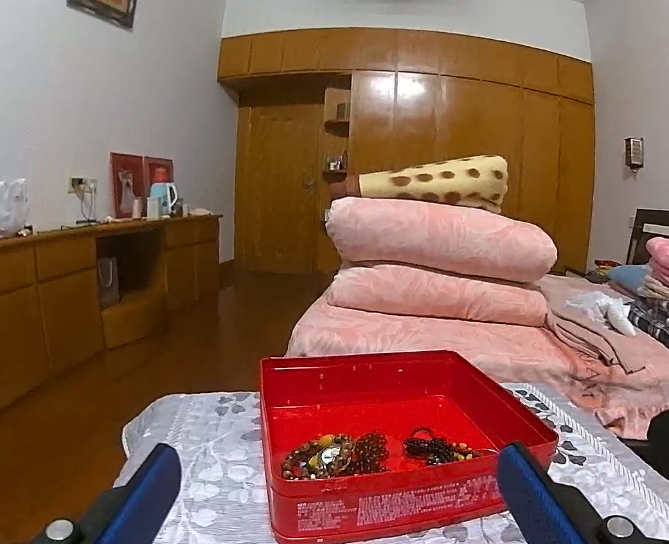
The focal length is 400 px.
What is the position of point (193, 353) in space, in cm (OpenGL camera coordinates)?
(-70.5, -38.8, -184.5)

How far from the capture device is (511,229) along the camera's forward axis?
1.02m

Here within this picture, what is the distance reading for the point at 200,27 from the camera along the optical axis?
3.00 m

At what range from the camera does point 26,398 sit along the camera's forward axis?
3.914ft

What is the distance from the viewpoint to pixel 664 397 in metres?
0.75

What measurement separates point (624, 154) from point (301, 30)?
3.07 meters

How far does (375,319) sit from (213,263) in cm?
211.1

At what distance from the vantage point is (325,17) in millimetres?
3267

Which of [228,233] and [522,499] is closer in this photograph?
[522,499]

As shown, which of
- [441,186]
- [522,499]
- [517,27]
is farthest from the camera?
[517,27]

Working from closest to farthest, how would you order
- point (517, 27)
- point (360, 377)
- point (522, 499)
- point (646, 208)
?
point (522, 499) < point (360, 377) < point (646, 208) < point (517, 27)

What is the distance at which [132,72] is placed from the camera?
2.26 meters

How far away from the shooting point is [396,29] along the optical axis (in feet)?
10.43

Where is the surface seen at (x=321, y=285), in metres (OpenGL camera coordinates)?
(-0.121, -0.118, -3.548)

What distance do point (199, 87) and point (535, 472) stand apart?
379.4cm

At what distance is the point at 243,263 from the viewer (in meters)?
4.21

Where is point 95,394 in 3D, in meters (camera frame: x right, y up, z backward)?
(-0.971, -0.457, -1.326)

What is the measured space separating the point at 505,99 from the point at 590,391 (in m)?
3.13

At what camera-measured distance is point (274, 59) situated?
339.5 centimetres

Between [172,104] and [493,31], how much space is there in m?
2.93

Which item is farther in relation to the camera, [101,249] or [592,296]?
[101,249]

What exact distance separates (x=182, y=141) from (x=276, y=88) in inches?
50.45

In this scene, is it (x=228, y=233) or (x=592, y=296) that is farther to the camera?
(x=228, y=233)
